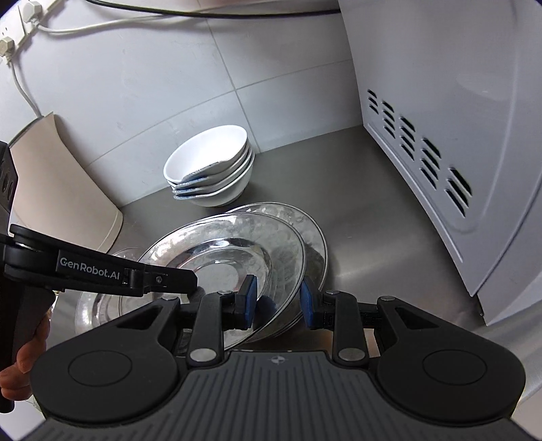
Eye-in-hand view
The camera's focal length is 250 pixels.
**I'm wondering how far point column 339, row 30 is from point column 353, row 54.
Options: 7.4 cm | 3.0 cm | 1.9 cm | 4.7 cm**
4.7 cm

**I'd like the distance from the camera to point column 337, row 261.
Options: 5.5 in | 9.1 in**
9.1 in

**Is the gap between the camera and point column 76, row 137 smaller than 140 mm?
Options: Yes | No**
No

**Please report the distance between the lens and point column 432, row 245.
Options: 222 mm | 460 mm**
222 mm

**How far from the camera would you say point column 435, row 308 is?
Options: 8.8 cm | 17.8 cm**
17.8 cm

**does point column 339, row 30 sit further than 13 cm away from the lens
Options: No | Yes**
Yes

